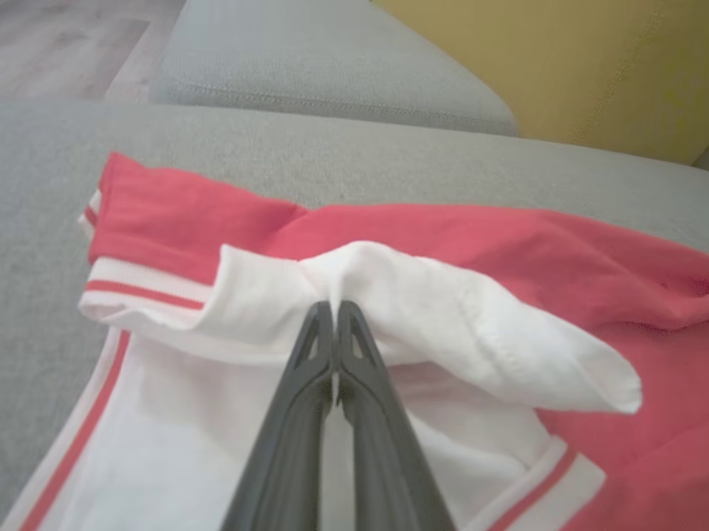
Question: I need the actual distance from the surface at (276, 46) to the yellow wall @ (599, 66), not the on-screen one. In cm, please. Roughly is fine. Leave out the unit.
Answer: 46

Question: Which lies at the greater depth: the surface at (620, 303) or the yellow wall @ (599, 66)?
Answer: yellow wall @ (599, 66)

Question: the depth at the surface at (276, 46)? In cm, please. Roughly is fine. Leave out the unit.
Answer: 51

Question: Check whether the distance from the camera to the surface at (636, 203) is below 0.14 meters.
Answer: no

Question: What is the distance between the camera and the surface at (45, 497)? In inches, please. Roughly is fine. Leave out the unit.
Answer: 3

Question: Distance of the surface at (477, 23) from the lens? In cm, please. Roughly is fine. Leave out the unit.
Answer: 76

